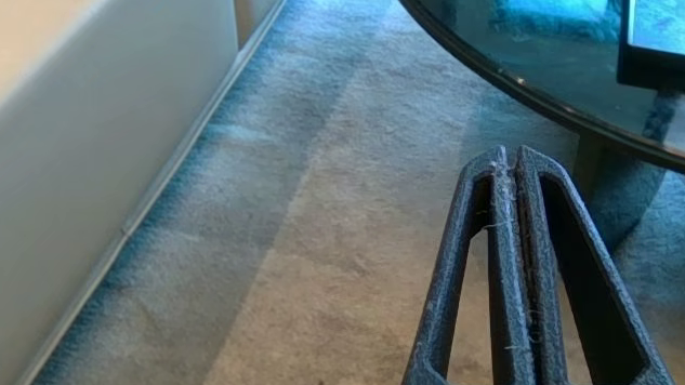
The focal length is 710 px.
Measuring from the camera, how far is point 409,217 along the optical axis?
3.566 ft

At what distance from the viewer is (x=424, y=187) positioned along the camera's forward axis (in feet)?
3.702

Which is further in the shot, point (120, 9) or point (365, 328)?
point (365, 328)

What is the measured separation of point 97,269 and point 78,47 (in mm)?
267

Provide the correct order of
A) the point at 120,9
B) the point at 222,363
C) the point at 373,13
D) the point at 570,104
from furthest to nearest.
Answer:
the point at 373,13, the point at 222,363, the point at 120,9, the point at 570,104

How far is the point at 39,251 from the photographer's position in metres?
0.736

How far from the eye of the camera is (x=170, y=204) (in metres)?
1.144

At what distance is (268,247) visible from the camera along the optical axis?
3.512ft

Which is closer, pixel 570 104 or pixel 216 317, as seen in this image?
pixel 570 104

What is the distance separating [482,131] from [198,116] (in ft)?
1.523

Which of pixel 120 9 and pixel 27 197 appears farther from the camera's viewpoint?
pixel 120 9

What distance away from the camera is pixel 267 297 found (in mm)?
1007

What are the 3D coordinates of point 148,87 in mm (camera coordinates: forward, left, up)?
(884, 223, 123)

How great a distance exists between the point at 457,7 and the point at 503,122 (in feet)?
1.824

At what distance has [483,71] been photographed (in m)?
0.628

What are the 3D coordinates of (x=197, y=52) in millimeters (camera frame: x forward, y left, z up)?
(997, 189, 186)

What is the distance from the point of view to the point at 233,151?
3.994 feet

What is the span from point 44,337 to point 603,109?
1.984ft

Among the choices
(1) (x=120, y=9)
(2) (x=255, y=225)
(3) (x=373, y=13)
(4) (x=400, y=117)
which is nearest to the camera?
(1) (x=120, y=9)

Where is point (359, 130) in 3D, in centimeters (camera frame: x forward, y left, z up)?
(123.4, -3.2, 10.5)

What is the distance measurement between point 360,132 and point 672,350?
0.612 metres

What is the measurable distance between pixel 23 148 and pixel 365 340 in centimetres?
47.1

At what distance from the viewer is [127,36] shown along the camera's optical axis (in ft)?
2.653
